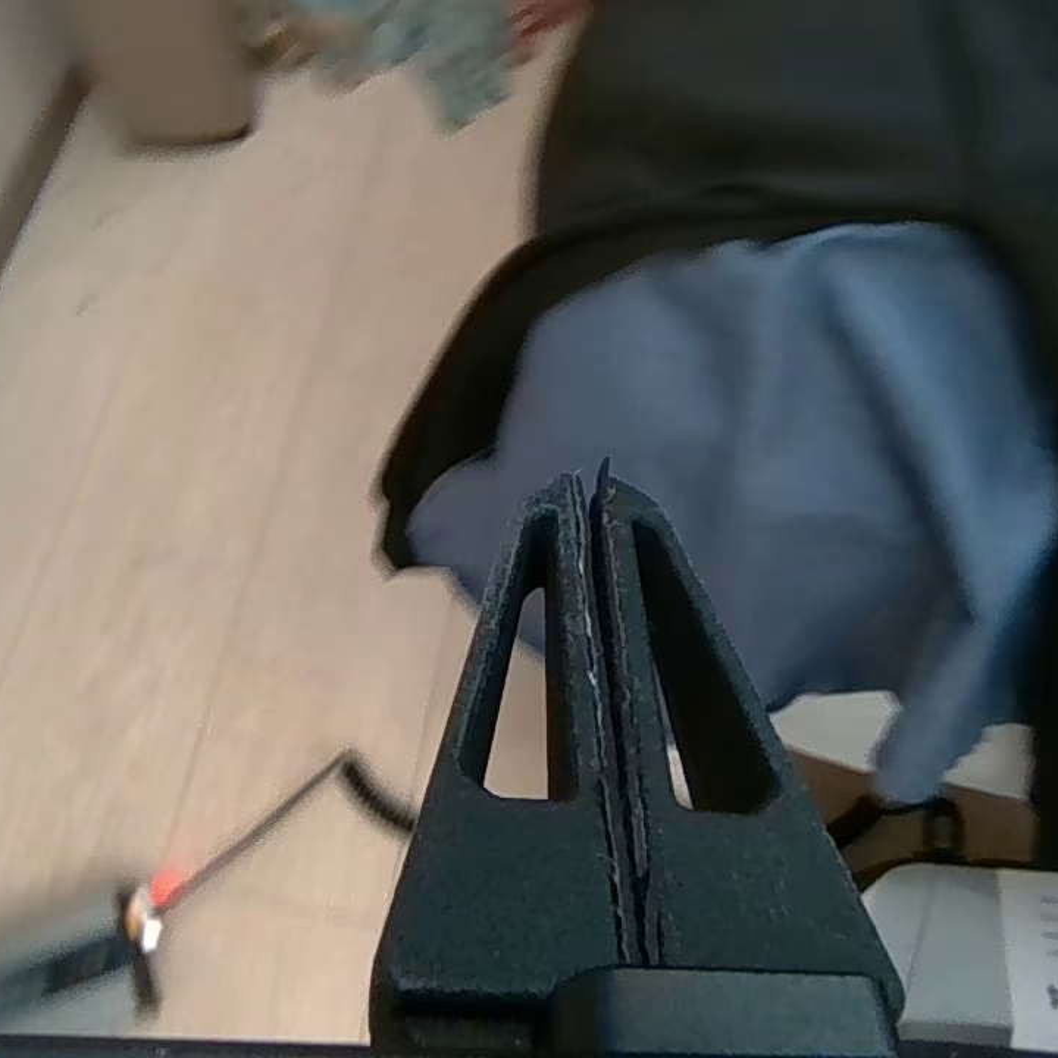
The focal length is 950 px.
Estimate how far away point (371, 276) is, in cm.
108.5
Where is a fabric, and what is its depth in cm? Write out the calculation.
Location: (789, 384)
Edges: (536, 326), (1039, 574)
Span in the image = sqrt((1039 - 536)^2 + (574 - 326)^2) = 561 px
Physical span ≈ 20.8 cm
Distance from the camera = focal length * physical span / span in the image = 950 * 20.8 / 561 = 35.2 cm
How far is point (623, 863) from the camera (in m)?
0.08
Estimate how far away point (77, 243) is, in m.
1.12
